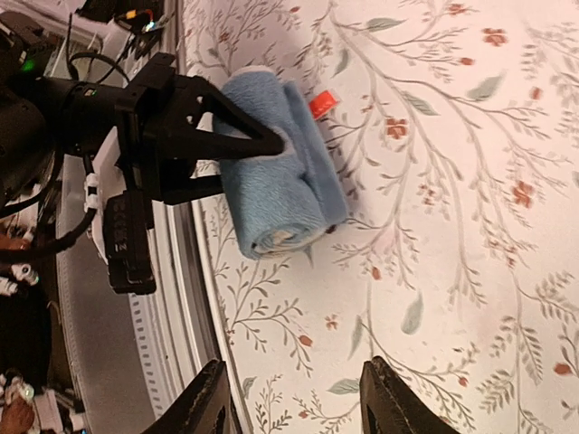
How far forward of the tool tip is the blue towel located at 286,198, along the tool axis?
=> Close to 9.8cm.
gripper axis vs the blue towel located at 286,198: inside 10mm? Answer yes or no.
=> No.
